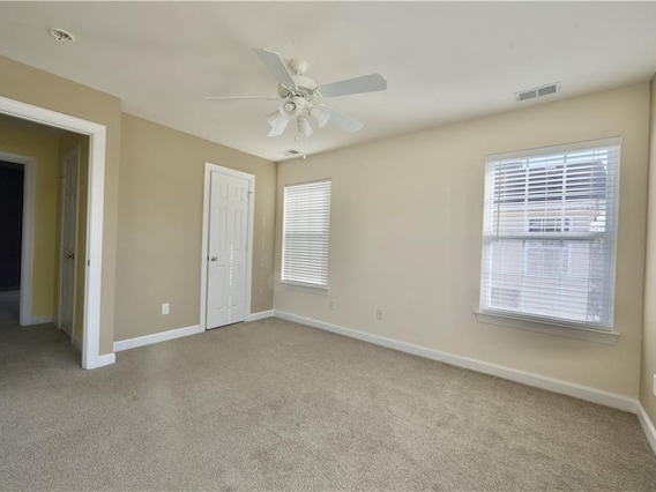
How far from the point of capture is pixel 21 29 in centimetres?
198

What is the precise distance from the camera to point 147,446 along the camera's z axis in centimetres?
183

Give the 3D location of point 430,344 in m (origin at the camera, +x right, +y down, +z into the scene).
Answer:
(1.12, 1.09, 3.57)

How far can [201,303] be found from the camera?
4117mm

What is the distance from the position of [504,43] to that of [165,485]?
320 centimetres

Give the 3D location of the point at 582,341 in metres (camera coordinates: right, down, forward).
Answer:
(2.11, 0.79, 2.75)

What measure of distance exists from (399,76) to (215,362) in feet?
10.1

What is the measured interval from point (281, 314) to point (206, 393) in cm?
255

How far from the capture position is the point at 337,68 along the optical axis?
93.6 inches

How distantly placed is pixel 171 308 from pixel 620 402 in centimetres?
439

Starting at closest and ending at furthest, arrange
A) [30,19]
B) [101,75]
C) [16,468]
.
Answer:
[16,468] → [30,19] → [101,75]

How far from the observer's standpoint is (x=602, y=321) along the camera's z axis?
2.66 meters

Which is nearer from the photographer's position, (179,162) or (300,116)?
(300,116)

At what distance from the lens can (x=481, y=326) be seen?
10.7ft

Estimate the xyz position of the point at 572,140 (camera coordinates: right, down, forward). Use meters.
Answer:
(2.06, -0.89, 2.80)

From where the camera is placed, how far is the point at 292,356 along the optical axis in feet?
11.2

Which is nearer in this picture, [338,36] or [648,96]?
[338,36]

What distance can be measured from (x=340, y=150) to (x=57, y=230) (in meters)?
4.08

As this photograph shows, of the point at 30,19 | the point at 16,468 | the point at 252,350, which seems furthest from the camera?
the point at 252,350

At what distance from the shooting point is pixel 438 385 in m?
2.90

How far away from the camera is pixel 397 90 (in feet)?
8.92

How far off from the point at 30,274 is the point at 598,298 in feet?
20.8
